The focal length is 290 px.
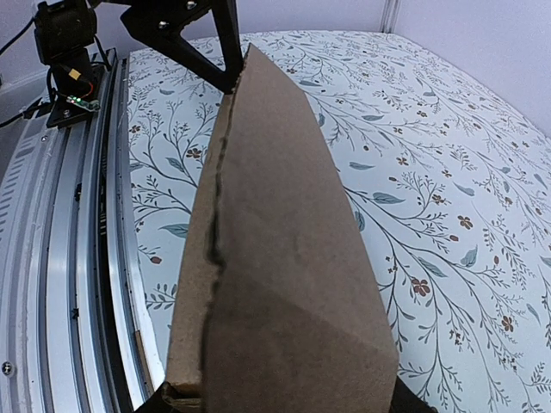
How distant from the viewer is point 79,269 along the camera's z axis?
185 mm

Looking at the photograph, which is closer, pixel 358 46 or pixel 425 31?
pixel 358 46

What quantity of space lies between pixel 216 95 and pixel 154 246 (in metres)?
0.230

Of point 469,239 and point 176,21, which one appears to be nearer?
point 176,21

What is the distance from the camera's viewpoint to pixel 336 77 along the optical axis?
0.420 metres

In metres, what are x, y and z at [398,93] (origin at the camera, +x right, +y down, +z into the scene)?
(0.188, -0.173, 0.407)

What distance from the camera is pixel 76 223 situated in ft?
0.707

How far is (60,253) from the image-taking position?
191mm

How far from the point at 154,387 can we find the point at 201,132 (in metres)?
0.246

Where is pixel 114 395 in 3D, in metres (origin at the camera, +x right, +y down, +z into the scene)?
(-0.101, 0.119, 0.137)

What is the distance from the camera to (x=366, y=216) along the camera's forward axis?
238mm

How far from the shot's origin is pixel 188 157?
0.897 ft

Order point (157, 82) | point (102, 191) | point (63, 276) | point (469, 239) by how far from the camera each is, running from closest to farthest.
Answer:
point (63, 276), point (469, 239), point (102, 191), point (157, 82)

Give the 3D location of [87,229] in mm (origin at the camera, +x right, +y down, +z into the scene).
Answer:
(-158, 21, 210)

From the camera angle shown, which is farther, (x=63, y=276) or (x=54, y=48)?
(x=54, y=48)

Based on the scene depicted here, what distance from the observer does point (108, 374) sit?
0.144 meters

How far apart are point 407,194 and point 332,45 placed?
426 millimetres

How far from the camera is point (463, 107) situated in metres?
0.411

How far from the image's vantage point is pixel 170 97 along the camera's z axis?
13.92 inches

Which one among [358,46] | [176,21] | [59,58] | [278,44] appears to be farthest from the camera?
[358,46]

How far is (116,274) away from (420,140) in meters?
0.349

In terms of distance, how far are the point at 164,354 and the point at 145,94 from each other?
340 millimetres

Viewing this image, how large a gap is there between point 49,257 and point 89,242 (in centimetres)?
3.9
